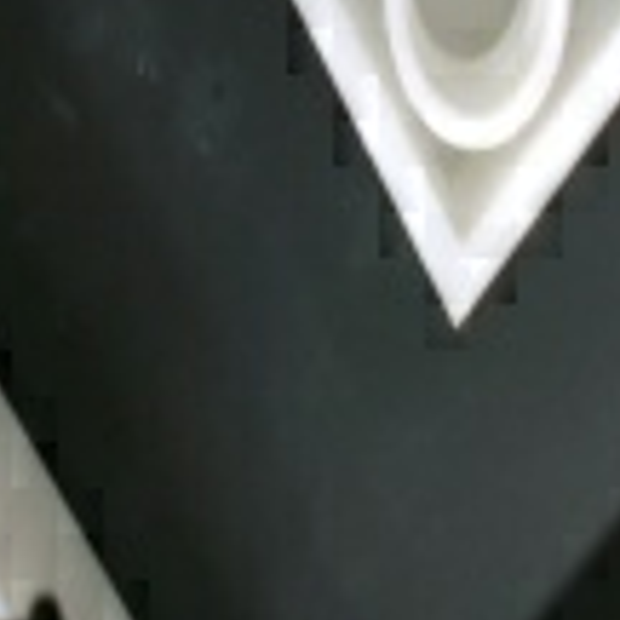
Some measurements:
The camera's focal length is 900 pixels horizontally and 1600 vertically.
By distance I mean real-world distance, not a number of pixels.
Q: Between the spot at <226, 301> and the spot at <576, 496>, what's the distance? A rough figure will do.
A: 81 mm
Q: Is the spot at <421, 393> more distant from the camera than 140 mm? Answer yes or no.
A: yes
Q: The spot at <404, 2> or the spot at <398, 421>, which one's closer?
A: the spot at <404, 2>
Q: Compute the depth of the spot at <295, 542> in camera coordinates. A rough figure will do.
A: 206 mm
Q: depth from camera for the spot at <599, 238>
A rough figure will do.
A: 189 mm
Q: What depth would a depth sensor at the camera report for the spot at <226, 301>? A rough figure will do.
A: 195 mm
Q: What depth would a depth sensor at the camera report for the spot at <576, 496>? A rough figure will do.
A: 201 mm
